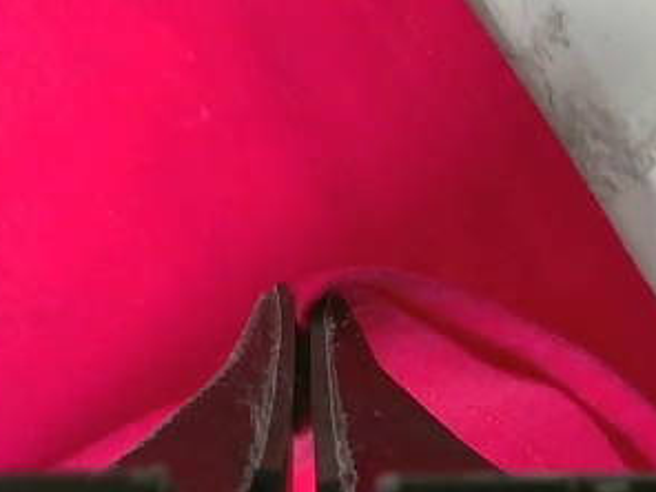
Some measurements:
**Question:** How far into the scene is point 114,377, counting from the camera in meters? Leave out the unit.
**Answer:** 0.278

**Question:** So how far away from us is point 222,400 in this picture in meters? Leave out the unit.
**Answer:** 0.099

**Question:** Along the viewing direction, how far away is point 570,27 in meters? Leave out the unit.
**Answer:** 0.188

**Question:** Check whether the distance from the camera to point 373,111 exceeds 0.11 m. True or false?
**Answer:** true

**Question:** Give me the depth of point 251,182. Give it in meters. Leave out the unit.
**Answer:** 0.235

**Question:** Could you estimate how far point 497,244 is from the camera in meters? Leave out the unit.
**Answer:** 0.206

